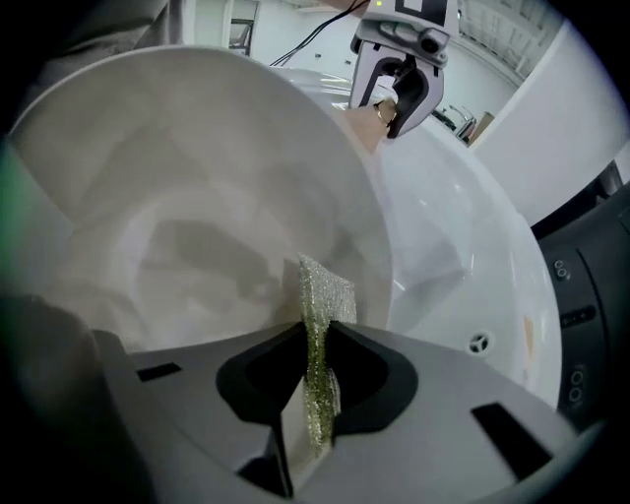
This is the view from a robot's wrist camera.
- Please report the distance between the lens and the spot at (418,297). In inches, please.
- Around 6.6 inches.
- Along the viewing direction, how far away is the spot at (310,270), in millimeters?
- Around 111 millimeters.
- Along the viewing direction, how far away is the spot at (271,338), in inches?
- Around 3.0 inches.
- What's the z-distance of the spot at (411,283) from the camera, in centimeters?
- Around 18.4 centimeters.
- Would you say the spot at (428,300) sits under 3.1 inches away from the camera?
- No.
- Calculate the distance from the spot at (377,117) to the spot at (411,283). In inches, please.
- Around 8.4 inches.
